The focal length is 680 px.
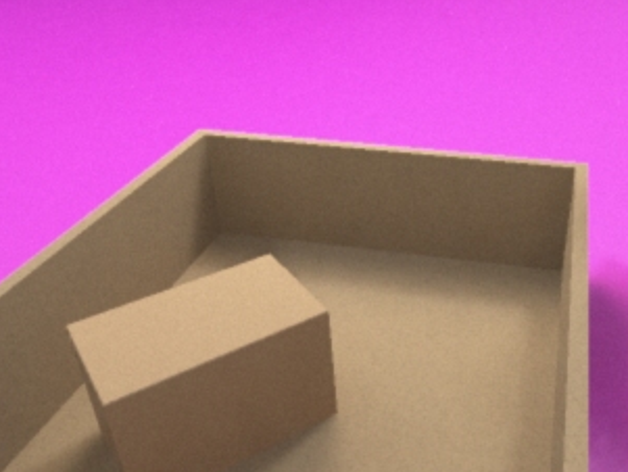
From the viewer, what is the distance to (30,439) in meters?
0.543

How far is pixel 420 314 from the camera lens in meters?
0.624

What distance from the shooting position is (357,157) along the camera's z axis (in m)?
0.676

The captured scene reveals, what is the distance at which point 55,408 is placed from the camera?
564mm

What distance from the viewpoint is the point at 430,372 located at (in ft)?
1.824

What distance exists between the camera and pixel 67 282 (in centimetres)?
56.0

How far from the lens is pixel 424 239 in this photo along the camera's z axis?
698mm
